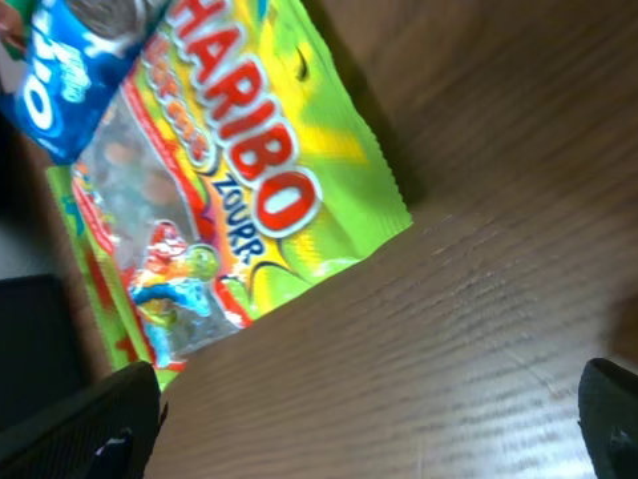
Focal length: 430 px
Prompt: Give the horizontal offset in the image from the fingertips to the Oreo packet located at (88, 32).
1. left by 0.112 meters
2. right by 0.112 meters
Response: 1

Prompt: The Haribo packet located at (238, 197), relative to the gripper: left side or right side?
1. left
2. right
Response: 1

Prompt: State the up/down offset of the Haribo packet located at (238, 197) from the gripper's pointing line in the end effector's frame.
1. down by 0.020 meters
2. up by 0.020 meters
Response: 2

